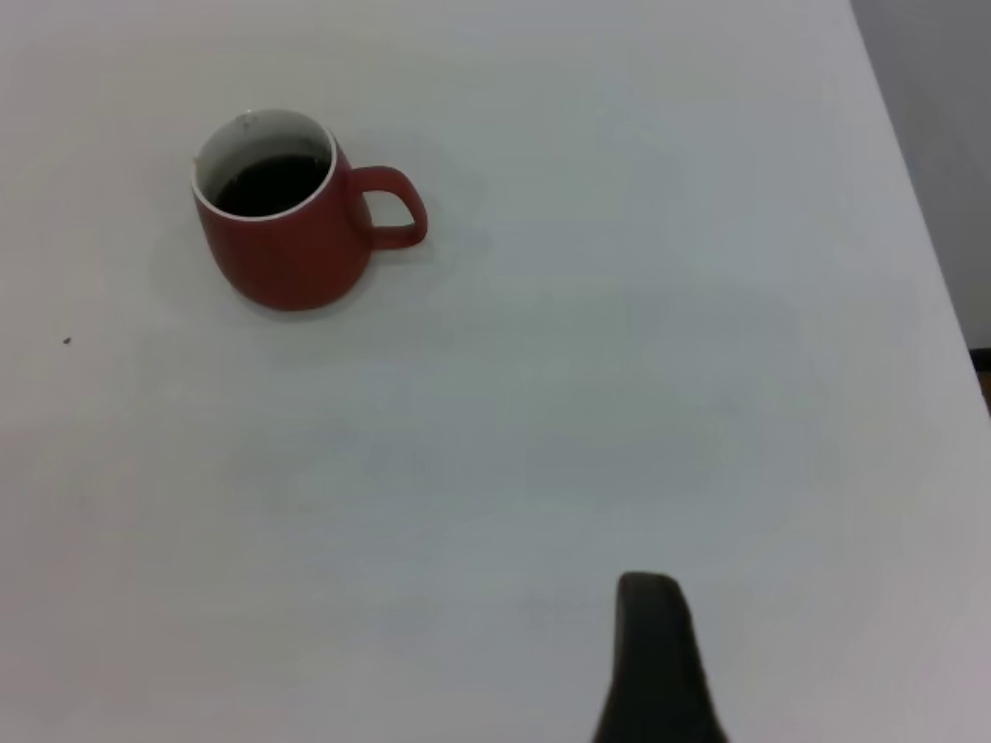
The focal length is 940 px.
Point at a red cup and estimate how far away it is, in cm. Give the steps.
Pixel: (291, 226)
Endpoints: (214, 259), (350, 164)
Span in pixels = √((350 - 214)² + (259 - 164)²) = 166 px
True span ≈ 9.3 cm
Depth = focal length × true span / span in pixels = 940 × 9.3 / 166 = 52.7 cm
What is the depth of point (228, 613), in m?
0.49
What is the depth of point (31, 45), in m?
0.69
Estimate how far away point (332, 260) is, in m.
0.53
